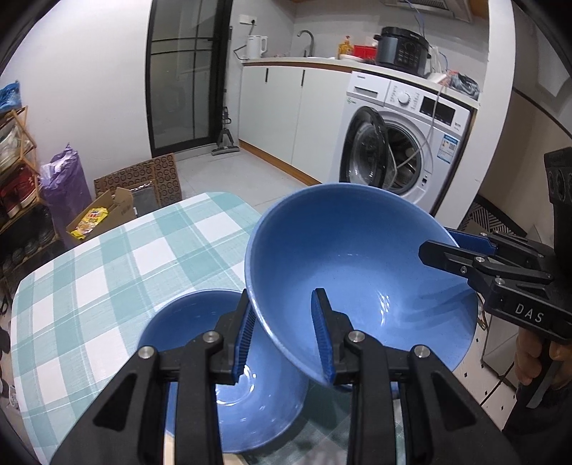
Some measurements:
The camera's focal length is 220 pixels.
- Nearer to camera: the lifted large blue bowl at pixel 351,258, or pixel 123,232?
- the lifted large blue bowl at pixel 351,258
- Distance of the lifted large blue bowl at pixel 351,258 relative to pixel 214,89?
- 77.9 inches
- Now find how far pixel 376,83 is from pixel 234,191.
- 42.3 inches
